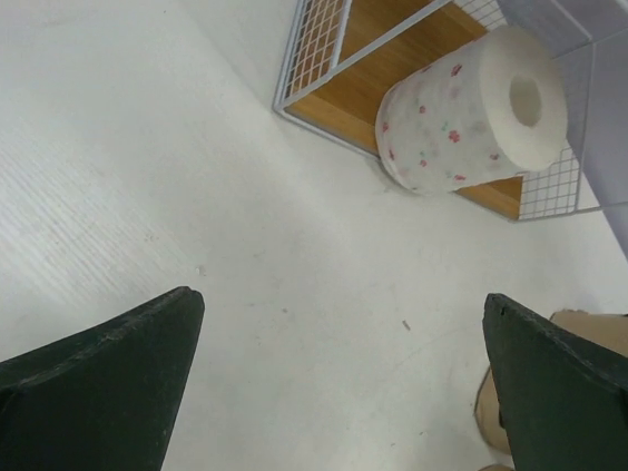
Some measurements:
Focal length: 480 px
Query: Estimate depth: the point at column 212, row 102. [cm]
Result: 35.9cm
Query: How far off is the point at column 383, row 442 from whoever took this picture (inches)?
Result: 16.1in
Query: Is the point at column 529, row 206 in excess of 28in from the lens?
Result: No
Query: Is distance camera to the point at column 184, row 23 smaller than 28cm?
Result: No
